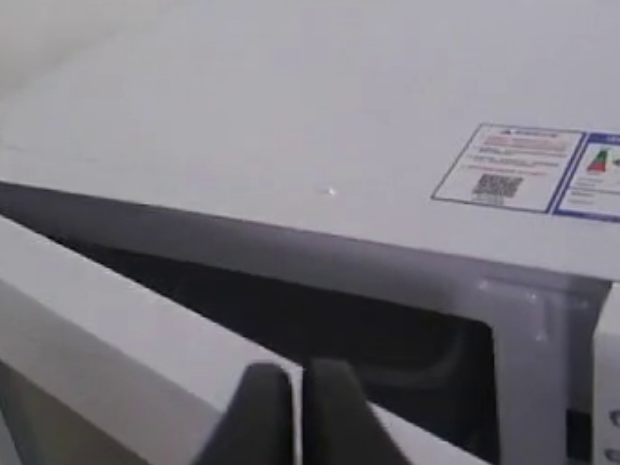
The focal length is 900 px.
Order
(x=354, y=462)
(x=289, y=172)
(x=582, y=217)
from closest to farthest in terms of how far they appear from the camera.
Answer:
(x=354, y=462) → (x=582, y=217) → (x=289, y=172)

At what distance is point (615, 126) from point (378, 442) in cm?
31.1

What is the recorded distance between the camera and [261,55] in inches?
20.29

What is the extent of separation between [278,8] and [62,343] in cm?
33.4

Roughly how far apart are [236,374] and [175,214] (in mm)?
121

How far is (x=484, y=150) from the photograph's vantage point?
0.37m

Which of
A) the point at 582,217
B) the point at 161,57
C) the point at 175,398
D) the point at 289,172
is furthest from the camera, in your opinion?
the point at 161,57

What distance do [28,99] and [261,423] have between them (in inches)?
17.67

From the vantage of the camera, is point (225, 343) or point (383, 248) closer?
point (225, 343)

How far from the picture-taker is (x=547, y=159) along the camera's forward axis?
35.9 cm

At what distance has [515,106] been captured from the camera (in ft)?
1.33

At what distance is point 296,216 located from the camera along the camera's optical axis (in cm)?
35.2

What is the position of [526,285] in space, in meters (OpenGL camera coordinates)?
(0.073, -0.018, -0.306)

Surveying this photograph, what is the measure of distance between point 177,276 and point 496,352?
0.14 meters

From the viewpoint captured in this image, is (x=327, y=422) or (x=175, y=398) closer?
(x=327, y=422)

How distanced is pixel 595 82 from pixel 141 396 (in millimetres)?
252

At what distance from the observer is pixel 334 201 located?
1.171 ft

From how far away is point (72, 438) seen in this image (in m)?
0.47

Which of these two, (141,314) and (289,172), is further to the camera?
(289,172)

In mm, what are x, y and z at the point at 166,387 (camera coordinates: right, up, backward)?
(-44, -47, -277)

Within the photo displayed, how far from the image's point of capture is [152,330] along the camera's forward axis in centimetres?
29.7

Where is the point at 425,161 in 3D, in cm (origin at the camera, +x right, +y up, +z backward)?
(4.8, 3.0, -37.4)

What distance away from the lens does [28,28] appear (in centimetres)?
79.2
